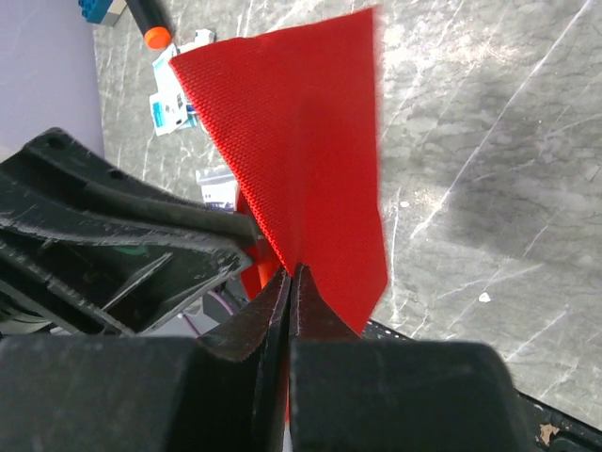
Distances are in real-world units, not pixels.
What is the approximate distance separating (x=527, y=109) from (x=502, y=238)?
0.100 meters

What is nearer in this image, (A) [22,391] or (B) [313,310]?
(A) [22,391]

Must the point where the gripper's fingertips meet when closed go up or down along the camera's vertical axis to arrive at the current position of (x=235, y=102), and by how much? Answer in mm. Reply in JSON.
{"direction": "up", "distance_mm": 55}

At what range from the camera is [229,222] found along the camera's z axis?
17.3cm

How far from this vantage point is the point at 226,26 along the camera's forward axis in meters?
0.428

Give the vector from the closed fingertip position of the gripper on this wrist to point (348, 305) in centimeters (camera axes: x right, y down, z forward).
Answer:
(2.6, 2.3, 4.1)

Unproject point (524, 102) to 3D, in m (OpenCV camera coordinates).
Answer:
(0.159, -0.089, 0.268)

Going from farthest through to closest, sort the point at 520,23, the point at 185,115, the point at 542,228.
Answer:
the point at 185,115 > the point at 542,228 > the point at 520,23

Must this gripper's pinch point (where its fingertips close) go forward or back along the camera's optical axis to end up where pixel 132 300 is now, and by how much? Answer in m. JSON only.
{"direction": "forward", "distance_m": 0.036}

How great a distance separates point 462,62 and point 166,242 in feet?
0.853

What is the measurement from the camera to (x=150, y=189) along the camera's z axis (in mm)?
181

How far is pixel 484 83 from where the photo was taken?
28.1 centimetres

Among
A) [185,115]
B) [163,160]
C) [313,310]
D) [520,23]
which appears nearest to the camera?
[313,310]

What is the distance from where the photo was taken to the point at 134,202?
0.174m

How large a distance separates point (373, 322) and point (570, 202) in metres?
0.215

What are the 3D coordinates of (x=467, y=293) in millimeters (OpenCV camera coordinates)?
(142, 61, 328)

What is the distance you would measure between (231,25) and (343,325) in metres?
0.432

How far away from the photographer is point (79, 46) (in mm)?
632

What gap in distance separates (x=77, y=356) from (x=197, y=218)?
144 millimetres

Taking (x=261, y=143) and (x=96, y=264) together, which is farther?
(x=96, y=264)

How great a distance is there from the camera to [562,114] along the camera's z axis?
257mm

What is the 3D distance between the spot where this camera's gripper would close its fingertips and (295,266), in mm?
17

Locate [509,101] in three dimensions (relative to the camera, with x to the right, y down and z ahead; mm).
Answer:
(151, -92, 274)

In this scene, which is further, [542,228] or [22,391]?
[542,228]

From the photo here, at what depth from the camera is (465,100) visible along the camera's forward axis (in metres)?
0.292

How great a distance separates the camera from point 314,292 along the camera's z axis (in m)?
0.109
